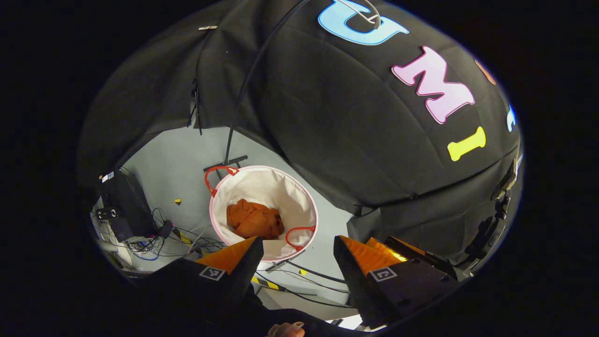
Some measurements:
Q: Looking at this photo, what's the depth of the orange garment at <254, 220>? Reply in plain English.
A: 702mm.
Q: Looking at this photo, what's the depth of the white laundry hamper at <285, 187>? Reply in plain English.
A: 630mm.
Q: Looking at this photo, what's the depth of the black pole at <243, 88>? Reply in plain English.
A: 422mm.
Q: Looking at this photo, what's the depth of the point at <266, 131>? Reply in plain English.
A: 933mm.
Q: Looking at this photo, what's the depth of the point at <317, 261>? Reply in plain English.
A: 862mm.
Q: Looking at this photo, what's the depth of the point at <343, 201>? Reply in plain English.
A: 1166mm.
